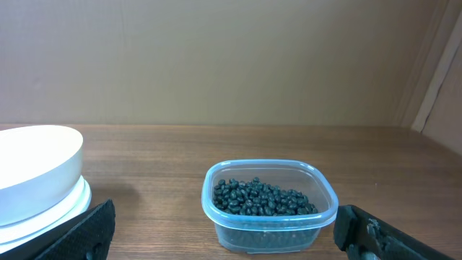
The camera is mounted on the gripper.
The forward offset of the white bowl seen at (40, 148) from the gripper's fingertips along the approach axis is 24 cm.
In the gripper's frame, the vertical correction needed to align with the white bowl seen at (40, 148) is 11 cm down.
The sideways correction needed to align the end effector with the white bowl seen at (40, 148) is 30 cm to the left.
